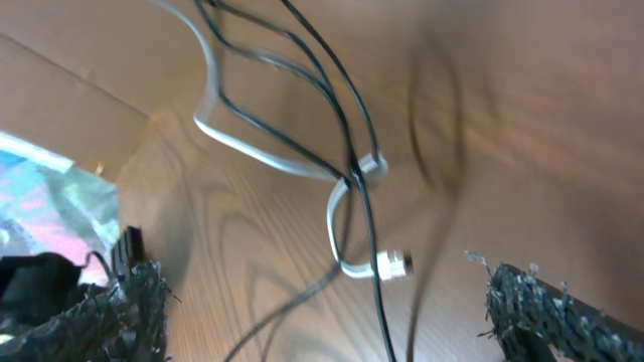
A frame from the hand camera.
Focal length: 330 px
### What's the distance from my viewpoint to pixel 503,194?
Approximately 22.0cm.

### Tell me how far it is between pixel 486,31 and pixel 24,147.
Approximately 98.7cm.

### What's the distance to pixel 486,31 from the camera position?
Approximately 29.1cm.

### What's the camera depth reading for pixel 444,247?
Approximately 23.1cm.

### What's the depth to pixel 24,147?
Approximately 77.7cm.

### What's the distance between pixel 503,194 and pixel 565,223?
Approximately 3.9cm.

